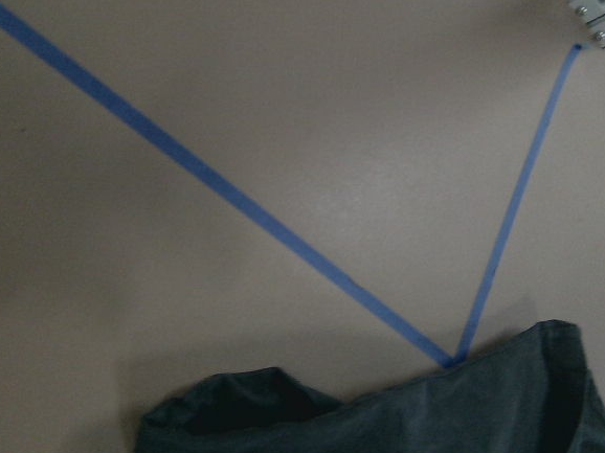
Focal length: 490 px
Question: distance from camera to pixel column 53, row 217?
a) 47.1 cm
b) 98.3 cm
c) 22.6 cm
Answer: c) 22.6 cm

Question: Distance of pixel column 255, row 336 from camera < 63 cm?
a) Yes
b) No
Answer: a) Yes

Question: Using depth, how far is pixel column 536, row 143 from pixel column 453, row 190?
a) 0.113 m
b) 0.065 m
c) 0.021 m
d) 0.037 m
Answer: a) 0.113 m

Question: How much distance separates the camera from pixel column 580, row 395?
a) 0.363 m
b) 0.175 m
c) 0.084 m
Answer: a) 0.363 m

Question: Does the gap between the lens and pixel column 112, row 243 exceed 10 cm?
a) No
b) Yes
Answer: b) Yes

